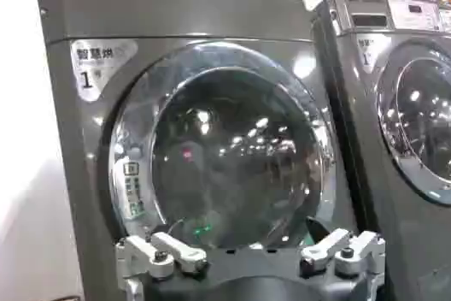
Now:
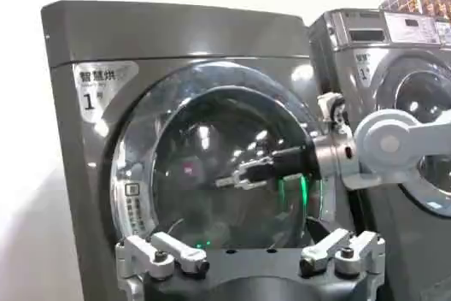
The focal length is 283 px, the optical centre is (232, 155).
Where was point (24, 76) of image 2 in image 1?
[19, 60]
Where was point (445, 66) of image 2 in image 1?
[447, 54]
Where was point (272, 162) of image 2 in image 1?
moved
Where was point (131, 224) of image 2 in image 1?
[131, 205]
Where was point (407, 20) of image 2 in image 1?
[411, 6]
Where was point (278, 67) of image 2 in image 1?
[280, 51]
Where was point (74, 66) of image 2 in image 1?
[71, 42]
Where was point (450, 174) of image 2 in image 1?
[450, 162]
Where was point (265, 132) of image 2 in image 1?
[266, 118]
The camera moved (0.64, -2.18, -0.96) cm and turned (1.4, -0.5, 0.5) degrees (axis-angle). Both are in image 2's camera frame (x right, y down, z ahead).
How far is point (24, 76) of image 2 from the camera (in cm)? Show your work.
Match in image 1: (19, 60)
Lens distortion: small
Corrected for the turn = (19, 60) rotated by (-1.4, 0.5, -0.5) degrees = (24, 70)
Disparity in y = 70 - 76 = -6 px, too small to triangulate
Depth by eye ≈ 119.6 cm
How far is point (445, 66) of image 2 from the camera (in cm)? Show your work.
Match in image 1: (447, 54)
Lens distortion: small
Corrected for the turn = (447, 54) rotated by (-1.4, 0.5, -0.5) degrees = (448, 59)
Disparity in y = 59 - 66 = -7 px, too small to triangulate
Depth by eye ≈ 103.2 cm
